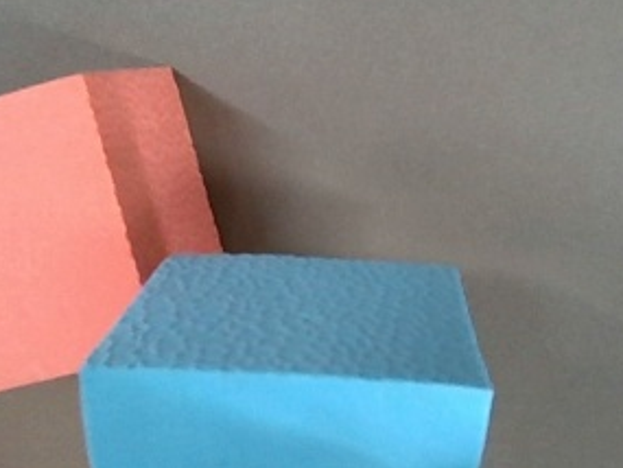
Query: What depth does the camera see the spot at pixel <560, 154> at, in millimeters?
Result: 217 millimeters
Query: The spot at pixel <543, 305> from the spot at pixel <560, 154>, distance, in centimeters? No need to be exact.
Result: 4 centimeters
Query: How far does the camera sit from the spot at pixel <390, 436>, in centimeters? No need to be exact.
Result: 12 centimeters
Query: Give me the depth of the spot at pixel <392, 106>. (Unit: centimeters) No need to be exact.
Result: 22 centimeters
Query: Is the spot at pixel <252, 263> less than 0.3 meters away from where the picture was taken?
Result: Yes
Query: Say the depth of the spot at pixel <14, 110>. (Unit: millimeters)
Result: 176 millimeters
